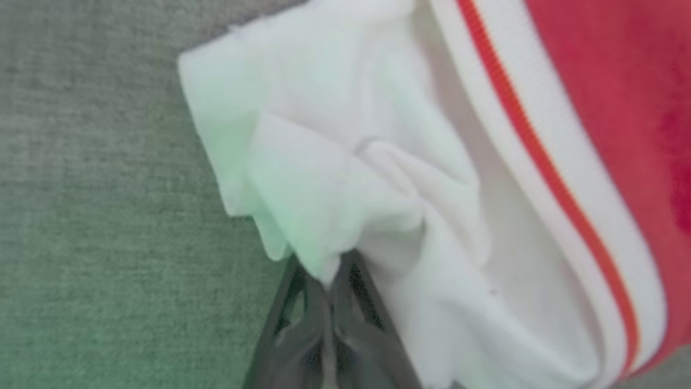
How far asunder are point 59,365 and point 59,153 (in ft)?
0.144

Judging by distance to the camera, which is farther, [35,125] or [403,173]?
[403,173]

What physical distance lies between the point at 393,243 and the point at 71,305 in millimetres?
68

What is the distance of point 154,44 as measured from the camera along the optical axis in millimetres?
89

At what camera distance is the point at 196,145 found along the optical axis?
3.75 inches

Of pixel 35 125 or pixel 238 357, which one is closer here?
pixel 35 125

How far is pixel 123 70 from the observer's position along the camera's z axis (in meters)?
0.089

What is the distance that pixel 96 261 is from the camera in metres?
0.094

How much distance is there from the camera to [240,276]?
102 millimetres

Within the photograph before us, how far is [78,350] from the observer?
95mm

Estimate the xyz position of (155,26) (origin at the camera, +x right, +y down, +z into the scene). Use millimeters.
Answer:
(-37, -32, 89)

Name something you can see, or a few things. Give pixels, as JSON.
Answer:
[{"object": "bunched white sleeve", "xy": [351, 182]}]

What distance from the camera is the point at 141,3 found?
0.286 ft

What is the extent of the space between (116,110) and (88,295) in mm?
38

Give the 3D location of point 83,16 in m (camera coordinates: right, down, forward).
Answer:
(-0.048, -0.033, 0.084)

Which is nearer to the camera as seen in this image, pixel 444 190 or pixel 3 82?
pixel 3 82

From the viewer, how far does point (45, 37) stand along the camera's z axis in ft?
0.269
